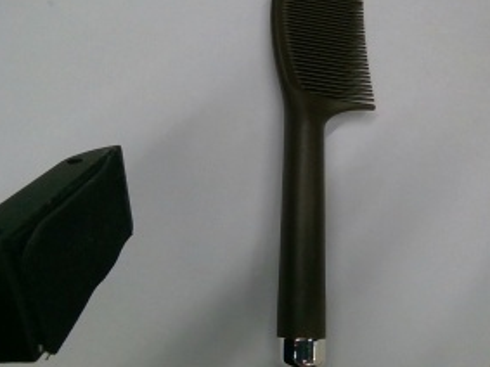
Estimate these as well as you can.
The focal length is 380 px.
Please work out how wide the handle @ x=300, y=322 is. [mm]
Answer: Best guess: 17 millimeters.
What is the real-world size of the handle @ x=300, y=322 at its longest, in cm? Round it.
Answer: Somewhere around 9 centimeters.
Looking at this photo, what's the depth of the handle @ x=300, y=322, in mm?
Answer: Its depth is about 137 millimeters.
